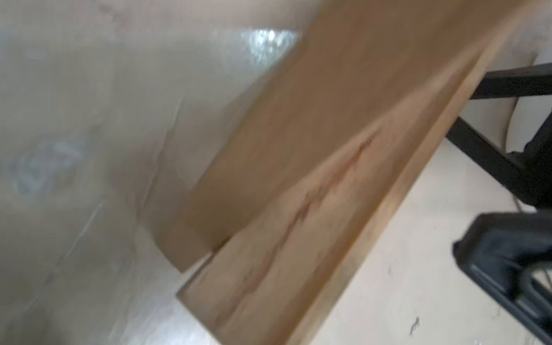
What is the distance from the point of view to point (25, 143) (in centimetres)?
9.5

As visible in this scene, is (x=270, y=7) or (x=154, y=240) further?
(x=270, y=7)

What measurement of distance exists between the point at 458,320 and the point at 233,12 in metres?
0.219

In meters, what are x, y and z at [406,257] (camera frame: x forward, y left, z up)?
(0.194, -0.071, -0.043)

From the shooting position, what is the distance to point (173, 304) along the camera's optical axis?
12.0 centimetres

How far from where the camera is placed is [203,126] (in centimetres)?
12.4

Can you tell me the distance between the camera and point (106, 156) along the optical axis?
0.350 feet

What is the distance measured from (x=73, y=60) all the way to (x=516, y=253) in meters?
0.131

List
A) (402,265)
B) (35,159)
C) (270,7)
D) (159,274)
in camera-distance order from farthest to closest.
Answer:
1. (402,265)
2. (270,7)
3. (159,274)
4. (35,159)

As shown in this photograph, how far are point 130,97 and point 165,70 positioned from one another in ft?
0.047

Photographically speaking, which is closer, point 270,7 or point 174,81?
point 174,81

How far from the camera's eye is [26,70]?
0.095 m

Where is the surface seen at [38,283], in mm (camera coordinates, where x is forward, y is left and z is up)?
(98, 64, -28)

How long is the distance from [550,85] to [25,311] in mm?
209

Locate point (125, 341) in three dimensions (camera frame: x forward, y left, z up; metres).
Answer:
(0.112, 0.046, -0.048)

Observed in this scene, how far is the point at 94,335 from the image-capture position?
106 millimetres

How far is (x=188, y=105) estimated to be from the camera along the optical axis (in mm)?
121

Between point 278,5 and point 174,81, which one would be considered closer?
point 174,81

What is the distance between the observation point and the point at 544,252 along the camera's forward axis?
0.093 metres

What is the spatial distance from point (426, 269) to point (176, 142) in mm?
161

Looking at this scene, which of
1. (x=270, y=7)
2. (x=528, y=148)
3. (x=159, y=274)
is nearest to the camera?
(x=159, y=274)

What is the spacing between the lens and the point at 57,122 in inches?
3.90

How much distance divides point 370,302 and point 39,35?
0.166 meters
